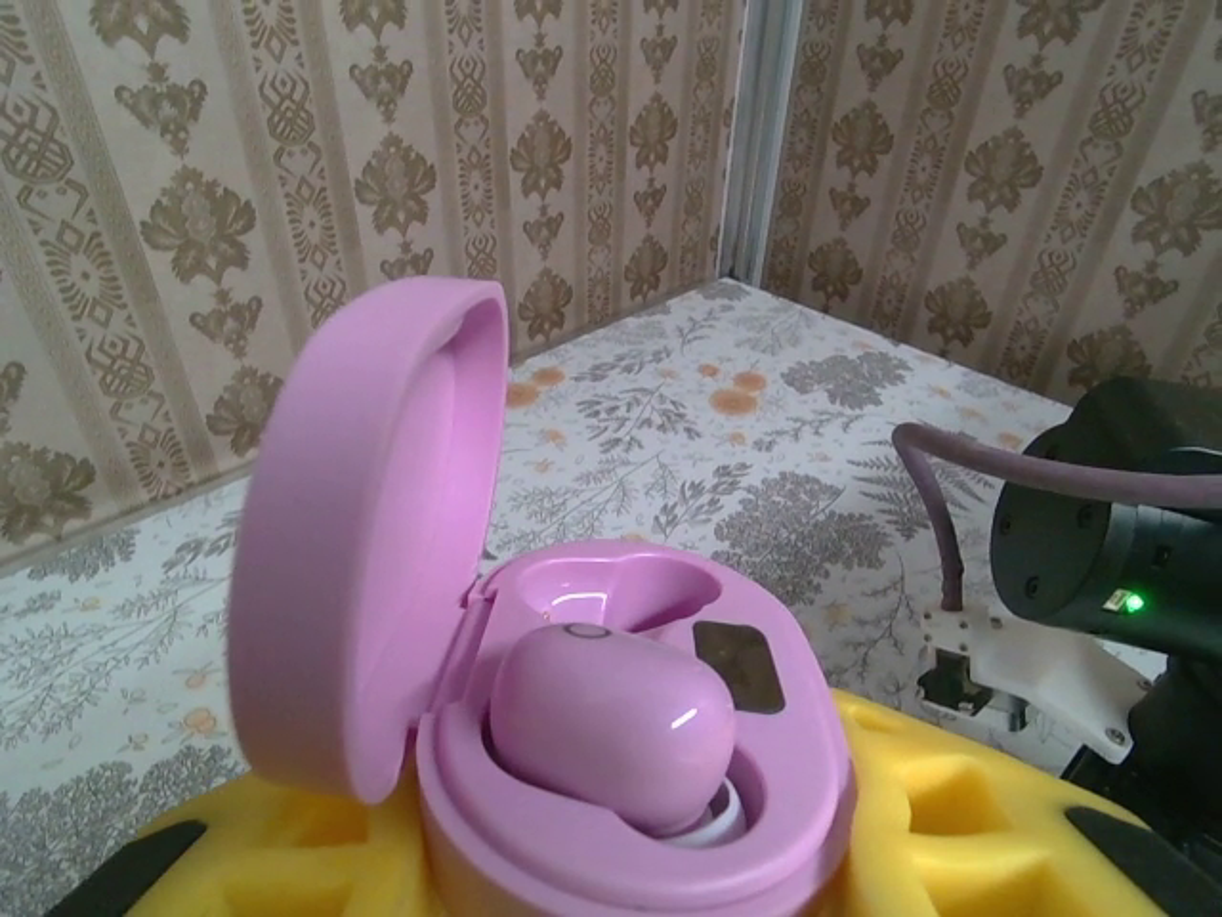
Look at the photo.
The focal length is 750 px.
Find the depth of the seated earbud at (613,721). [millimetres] About 57 millimetres.
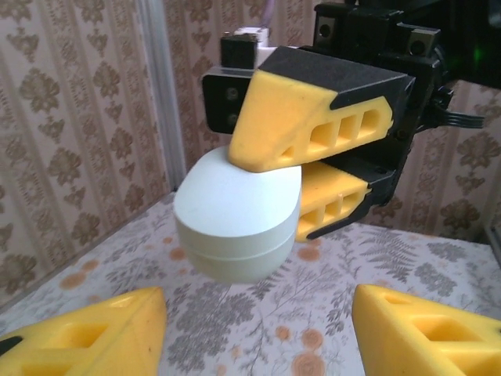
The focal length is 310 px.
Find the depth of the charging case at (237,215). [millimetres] About 88 millimetres.
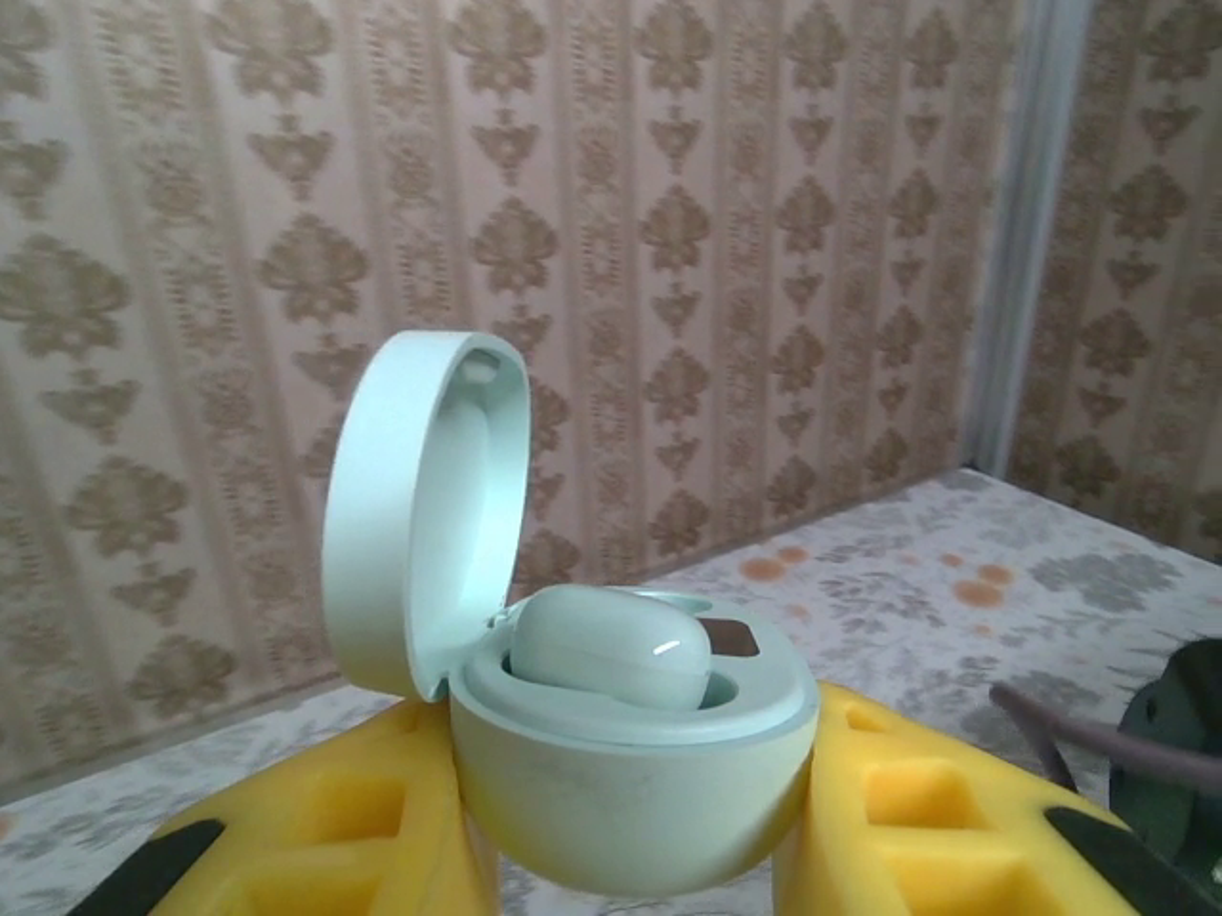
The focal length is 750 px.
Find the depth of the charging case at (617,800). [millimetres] About 63 millimetres.
